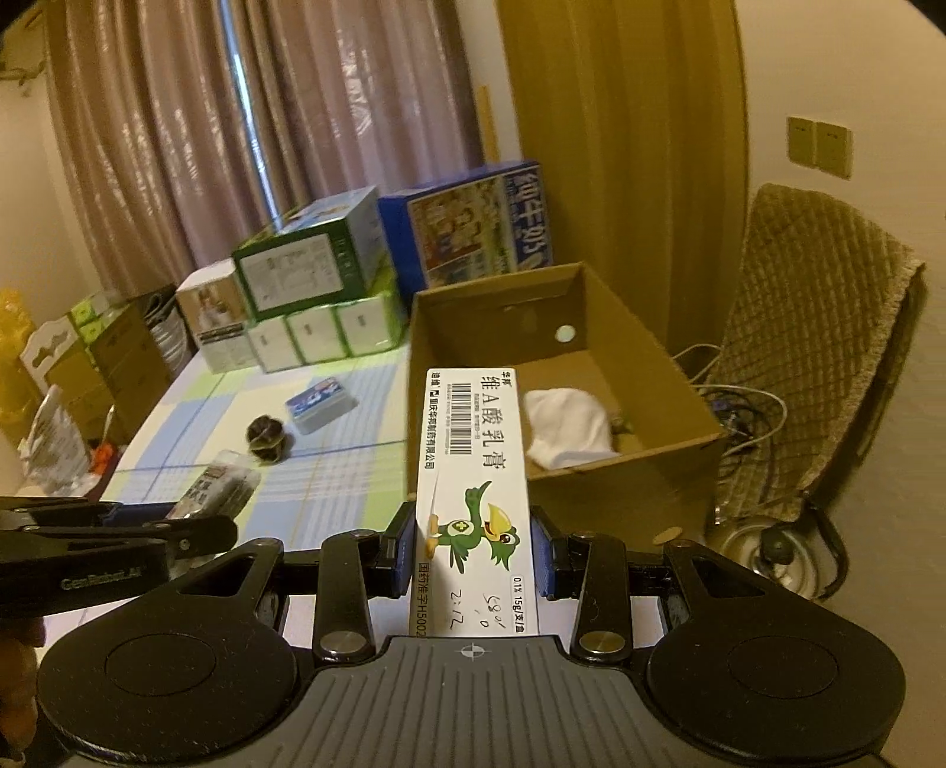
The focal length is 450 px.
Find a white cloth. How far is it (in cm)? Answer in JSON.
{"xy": [569, 422], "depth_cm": 43.0}
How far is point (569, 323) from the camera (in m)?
0.576
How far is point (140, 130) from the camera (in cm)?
113.2
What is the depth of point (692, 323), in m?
0.968
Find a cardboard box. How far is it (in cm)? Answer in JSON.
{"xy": [480, 222], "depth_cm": 67.3}
